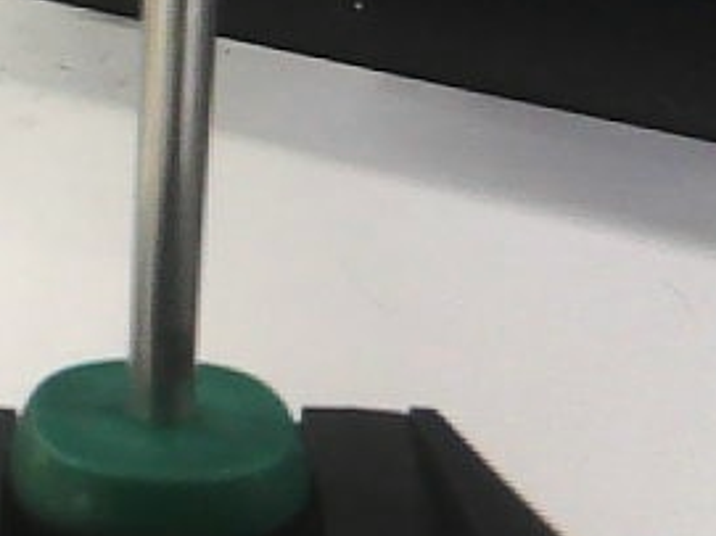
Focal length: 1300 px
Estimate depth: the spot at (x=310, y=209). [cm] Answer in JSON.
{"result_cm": 61.0}
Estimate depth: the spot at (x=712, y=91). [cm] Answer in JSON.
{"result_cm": 63.5}
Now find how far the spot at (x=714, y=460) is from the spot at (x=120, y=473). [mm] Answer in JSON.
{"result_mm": 470}
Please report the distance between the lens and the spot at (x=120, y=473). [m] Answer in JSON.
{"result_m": 0.103}
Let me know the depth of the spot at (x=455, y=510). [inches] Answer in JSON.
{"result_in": 3.8}
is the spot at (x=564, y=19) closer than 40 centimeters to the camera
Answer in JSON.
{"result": false}
